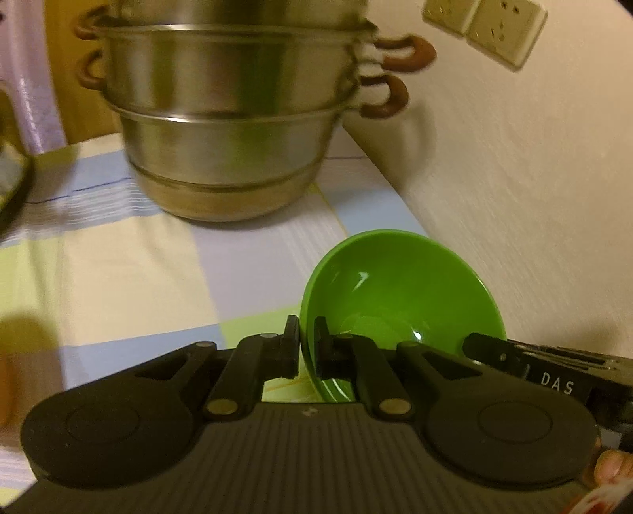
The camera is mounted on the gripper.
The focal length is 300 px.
Q1. Let me check the distance from the spot at (x=325, y=349) to the spot at (x=498, y=273). I need it in m. No need to be exact. Just the number.
A1. 0.30

Q2. Give an estimate of the distance between the spot at (x=353, y=65) and the spot at (x=149, y=67). I need it in m. No need to be exact. Just the number.
A2. 0.17

Q3. Which object, the spot at (x=353, y=65) or the spot at (x=149, y=67), has more distance to the camera?
A3. spot at (x=353, y=65)

Q4. How far into the scene is the spot at (x=423, y=24), counting from the camera in m? No need to be exact. Just the number.
A4. 0.30

